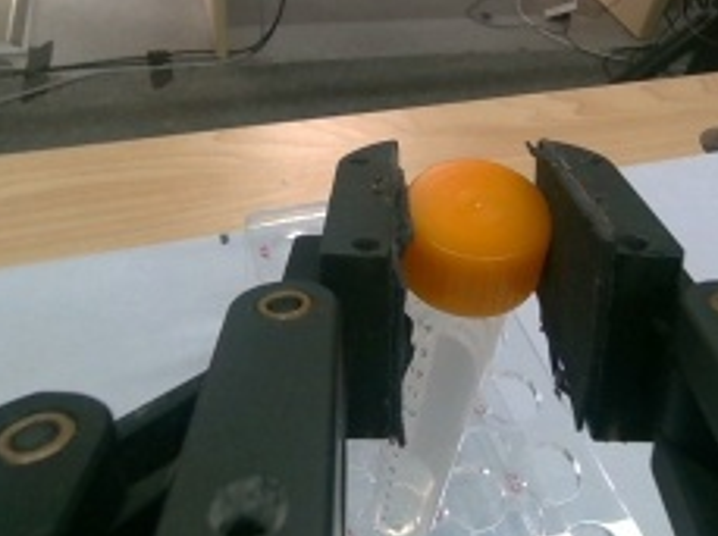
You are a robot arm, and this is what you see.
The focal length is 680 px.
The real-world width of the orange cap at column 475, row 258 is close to 2 centimeters.
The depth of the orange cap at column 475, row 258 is 9 centimeters.
